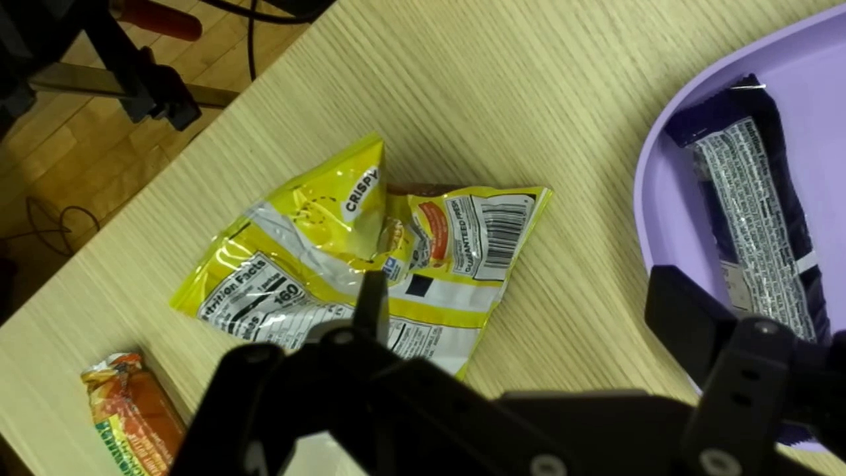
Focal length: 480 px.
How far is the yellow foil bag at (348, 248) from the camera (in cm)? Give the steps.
Actual span ~ 12.4 cm
Endpoints: (243, 215), (501, 297)
Span in the image = sqrt((501 - 243)**2 + (297 - 215)**2) = 271 px
Distance from the camera = focal length * actual span / span in the image = 480 * 12.4 / 271 = 22.0 cm
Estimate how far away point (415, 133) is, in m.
0.255
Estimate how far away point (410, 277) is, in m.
0.203
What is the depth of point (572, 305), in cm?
25.6
